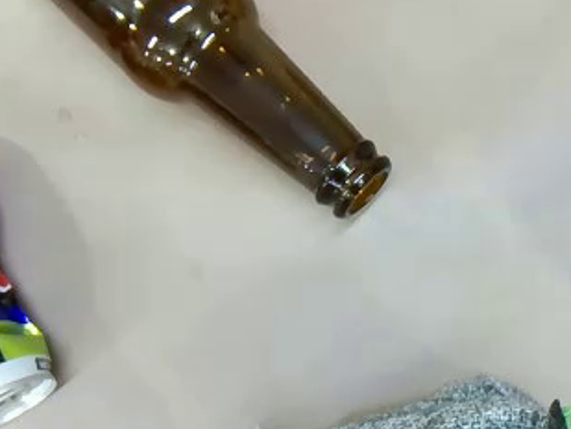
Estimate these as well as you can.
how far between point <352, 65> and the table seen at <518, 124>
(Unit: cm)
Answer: 6.9 cm
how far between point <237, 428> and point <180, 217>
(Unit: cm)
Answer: 8.6 cm
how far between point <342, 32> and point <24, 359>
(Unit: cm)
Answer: 17.8 cm
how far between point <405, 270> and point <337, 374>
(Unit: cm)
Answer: 4.6 cm
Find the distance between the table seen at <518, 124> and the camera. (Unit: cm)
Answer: 24.0 cm
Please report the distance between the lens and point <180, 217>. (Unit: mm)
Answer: 264 mm
